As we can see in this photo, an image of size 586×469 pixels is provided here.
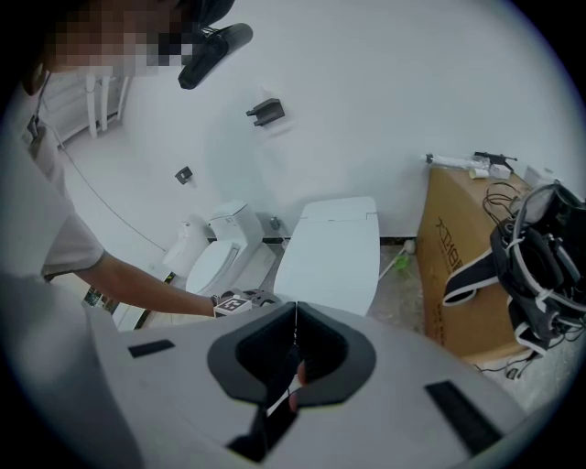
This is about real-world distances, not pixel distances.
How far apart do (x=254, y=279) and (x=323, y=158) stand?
3.327 ft

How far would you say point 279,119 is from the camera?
62.5cm

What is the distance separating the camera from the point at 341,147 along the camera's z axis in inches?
25.39

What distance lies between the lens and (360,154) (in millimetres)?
633

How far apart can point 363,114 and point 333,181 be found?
401 millimetres

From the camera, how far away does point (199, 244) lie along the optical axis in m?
1.50

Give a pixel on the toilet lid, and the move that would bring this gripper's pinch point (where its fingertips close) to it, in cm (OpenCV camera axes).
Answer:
(334, 243), offset (16.3, -2.1, 45.7)

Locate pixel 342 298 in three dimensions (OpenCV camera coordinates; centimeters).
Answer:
(14.5, 19.9, 40.6)

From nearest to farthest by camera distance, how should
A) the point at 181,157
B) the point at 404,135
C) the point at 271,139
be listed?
the point at 404,135, the point at 271,139, the point at 181,157

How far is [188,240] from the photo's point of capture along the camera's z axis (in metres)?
1.39

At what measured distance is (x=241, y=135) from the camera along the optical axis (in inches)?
29.29

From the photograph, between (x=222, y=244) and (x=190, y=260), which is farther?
(x=190, y=260)

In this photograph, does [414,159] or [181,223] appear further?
[181,223]

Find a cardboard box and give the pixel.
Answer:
(447,220)

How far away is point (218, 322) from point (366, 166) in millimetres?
850

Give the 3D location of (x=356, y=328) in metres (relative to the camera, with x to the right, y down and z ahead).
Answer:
(0.034, 0.053, 0.067)

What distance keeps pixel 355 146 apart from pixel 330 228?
45.6 cm

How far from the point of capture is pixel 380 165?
632 mm

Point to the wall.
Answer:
[385, 102]

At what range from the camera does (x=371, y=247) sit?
0.48 meters
